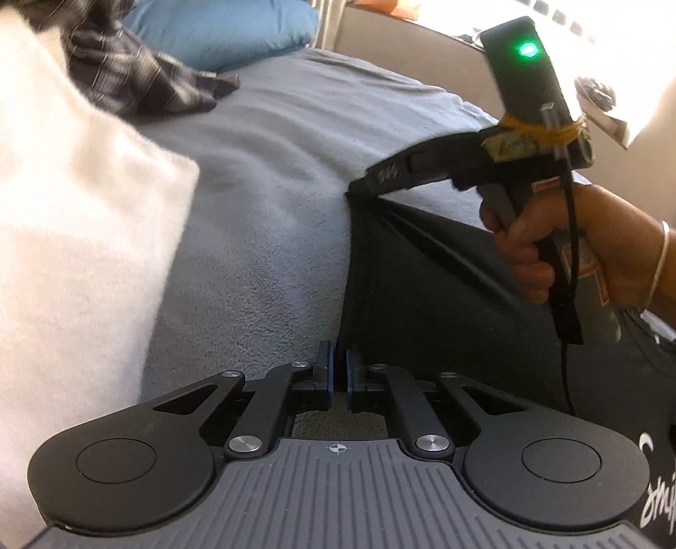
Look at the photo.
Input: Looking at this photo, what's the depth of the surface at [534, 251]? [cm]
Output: 14.0
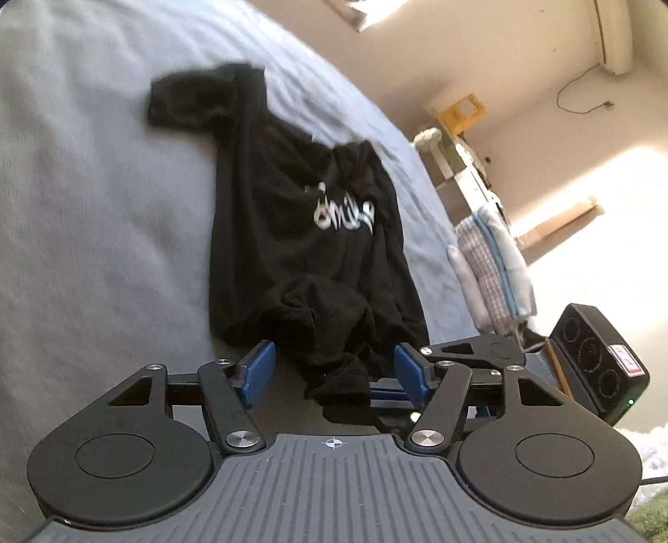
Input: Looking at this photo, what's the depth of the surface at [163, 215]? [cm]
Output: 18.9
